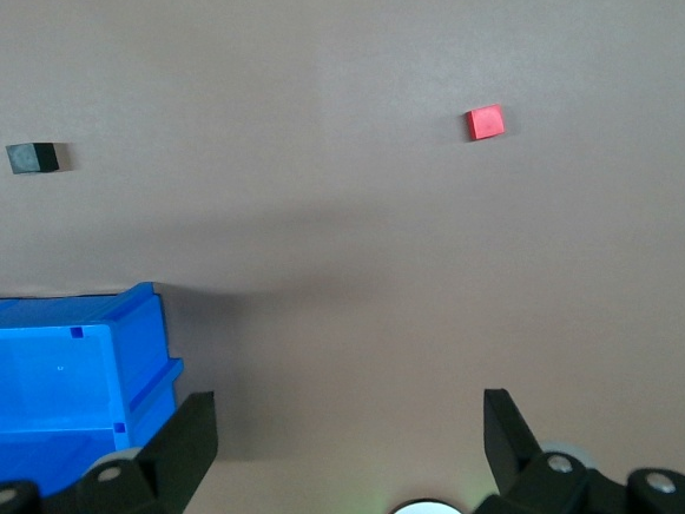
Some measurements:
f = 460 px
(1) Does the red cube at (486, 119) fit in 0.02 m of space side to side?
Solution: no
